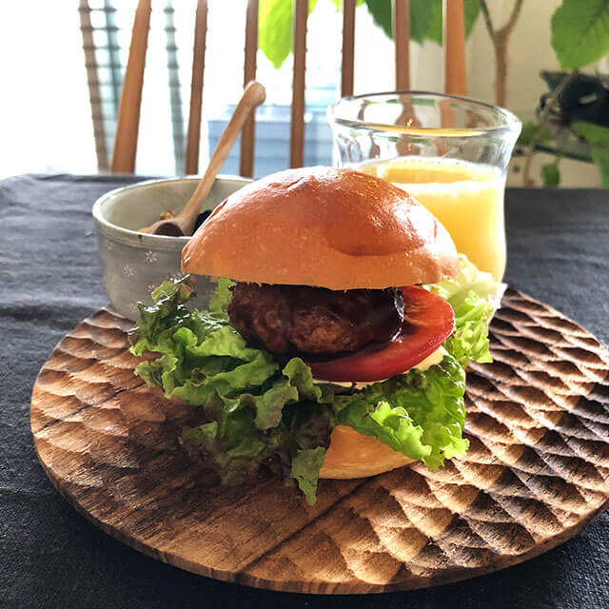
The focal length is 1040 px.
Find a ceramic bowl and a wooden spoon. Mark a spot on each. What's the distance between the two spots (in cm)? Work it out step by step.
Ceramic bowl: at (143, 248), depth ≈ 43.7 cm
Wooden spoon: at (213, 166), depth ≈ 49.0 cm
Offset in the image plane ≈ 4.8 cm
Depth offset = 49.0 − 43.7 = 5.3 cm
Distance = √(offset in the image plane² + depth offset²) = √(4.8² + 5.3²) = 7.2 cm
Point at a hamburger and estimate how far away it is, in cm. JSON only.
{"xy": [320, 330], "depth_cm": 36.8}
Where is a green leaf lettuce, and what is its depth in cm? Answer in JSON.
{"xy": [290, 394], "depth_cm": 35.9}
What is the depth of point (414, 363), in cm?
37.7
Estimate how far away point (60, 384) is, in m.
0.42
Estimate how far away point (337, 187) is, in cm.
37.0
